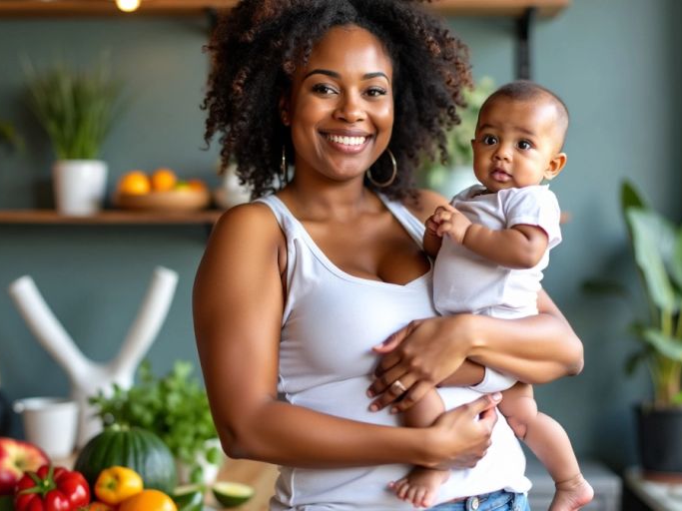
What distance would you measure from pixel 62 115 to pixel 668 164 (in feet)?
6.49

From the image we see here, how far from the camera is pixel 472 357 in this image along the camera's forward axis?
53.8 inches

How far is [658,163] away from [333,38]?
2.13 meters

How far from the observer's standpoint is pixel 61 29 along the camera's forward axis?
11.2 ft

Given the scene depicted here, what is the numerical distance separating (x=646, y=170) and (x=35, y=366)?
84.2 inches

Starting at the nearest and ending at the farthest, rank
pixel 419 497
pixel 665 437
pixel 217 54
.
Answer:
pixel 419 497 < pixel 217 54 < pixel 665 437

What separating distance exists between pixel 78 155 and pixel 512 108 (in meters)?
2.18

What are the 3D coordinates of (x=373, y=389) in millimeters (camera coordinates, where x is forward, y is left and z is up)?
(1349, -44, -178)

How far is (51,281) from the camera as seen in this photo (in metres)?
3.46

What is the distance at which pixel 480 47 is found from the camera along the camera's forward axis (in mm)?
3310

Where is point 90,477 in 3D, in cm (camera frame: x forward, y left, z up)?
(206, 50, -45)

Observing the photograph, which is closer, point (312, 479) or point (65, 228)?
point (312, 479)

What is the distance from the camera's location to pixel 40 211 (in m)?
3.46

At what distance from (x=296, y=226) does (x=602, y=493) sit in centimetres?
187

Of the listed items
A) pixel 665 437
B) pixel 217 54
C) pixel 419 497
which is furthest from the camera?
pixel 665 437

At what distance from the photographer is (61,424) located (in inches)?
122

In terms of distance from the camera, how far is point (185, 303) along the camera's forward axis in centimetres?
341

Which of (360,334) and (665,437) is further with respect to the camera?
(665,437)

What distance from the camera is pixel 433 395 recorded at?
4.43 ft

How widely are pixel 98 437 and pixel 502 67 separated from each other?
1.85m

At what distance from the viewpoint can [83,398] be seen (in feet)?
10.5

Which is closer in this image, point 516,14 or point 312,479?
point 312,479

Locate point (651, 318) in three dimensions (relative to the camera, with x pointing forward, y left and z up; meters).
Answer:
(3.28, -1.00, -0.20)
